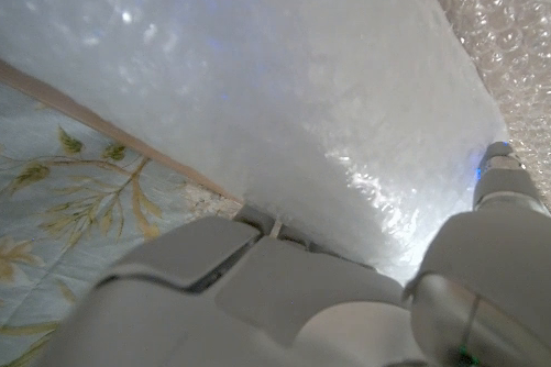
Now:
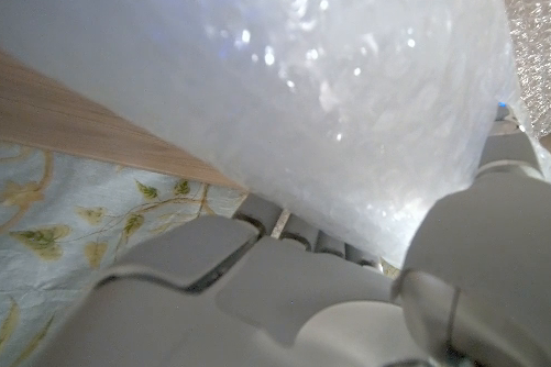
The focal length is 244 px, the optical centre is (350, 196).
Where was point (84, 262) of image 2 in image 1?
out of view
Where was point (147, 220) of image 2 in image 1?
[53, 176]
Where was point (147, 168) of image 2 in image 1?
[79, 119]
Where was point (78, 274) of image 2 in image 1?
out of view
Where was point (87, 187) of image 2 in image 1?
out of view
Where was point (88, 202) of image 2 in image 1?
out of view
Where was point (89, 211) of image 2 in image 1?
out of view
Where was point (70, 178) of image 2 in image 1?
out of view
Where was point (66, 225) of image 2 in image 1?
out of view
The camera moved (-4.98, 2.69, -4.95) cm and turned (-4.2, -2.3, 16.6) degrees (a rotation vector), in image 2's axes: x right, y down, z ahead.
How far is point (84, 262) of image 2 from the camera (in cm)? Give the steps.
Same point in image 1: out of view, so can't triangulate
Depth ≈ 34.3 cm
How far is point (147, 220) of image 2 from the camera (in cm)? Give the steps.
Same point in image 1: (53, 176)
Lens distortion: small
Without the rotation = (53, 176) rotated by (4.2, 2.3, -16.6) degrees = (81, 240)
Shift in x = 81 - 147 = -66 px
Pixels from centre = 81 - 350 = -269 px
Depth = (focal length × move right - pixels from centre × move ahead) / shift = (244 × (-4.98) - (-269) × (-4.95)) / (-66) = (-1215.12 - 1331.55) / (-66) = -2546.67 / (-66) = 38.6 cm
